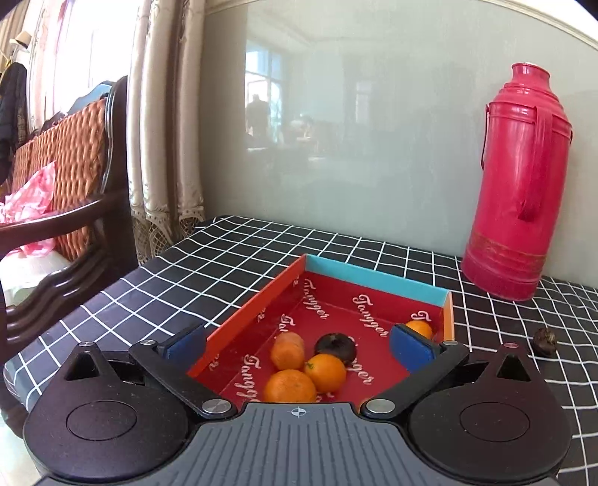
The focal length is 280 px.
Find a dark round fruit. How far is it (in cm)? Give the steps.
Location: (333, 345)
Edge pixels: (317, 339), (356, 354)
Size in pixels = √((356 − 317)² + (354 − 339)²) = 42 px
Actual size ≈ 3.6 cm
Distance from the camera = focal length × actual size / size in pixels = 280 × 3.6 / 42 = 24.0 cm
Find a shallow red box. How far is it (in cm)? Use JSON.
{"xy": [351, 274], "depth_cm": 29.1}
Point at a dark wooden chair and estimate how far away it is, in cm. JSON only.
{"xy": [74, 209], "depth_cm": 45.1}
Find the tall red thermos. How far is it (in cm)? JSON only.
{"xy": [517, 184], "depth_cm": 27.0}
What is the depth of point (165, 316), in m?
0.282
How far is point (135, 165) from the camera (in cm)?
49.3
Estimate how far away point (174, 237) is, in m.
0.582
